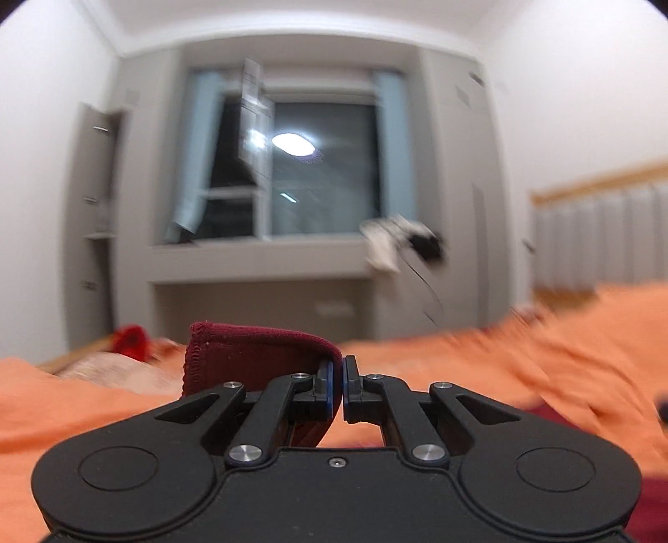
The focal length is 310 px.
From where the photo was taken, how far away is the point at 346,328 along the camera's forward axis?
228.8cm

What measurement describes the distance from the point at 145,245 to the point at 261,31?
5.459 ft

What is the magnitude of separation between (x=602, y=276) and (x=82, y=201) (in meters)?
2.807

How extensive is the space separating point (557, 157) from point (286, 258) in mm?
1725

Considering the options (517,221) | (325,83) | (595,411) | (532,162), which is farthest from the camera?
(325,83)

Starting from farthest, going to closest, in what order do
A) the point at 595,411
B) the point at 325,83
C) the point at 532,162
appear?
the point at 325,83 → the point at 532,162 → the point at 595,411

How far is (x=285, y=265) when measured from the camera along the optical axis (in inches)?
68.11

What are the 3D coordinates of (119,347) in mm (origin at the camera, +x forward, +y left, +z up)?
(946, 833, -220)

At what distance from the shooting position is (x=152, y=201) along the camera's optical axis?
1587 millimetres

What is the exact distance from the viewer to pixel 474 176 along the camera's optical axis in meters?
1.890

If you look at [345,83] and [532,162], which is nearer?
[532,162]

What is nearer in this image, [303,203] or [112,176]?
[112,176]

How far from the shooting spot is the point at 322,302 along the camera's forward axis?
225.7 cm

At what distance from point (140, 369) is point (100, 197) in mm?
1606

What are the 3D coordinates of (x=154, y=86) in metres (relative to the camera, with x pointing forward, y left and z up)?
(1.490, 1.255, 1.365)

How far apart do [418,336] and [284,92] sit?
2.185 metres

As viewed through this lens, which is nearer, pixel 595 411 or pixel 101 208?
pixel 595 411

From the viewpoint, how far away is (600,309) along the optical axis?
22.03 inches

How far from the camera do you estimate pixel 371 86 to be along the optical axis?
2.260 metres

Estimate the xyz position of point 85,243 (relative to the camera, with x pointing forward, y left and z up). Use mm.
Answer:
(1483, 1630, 289)

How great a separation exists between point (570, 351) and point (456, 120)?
6.194 feet

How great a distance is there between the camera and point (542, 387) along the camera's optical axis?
0.476 m

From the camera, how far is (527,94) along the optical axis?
59.18 inches
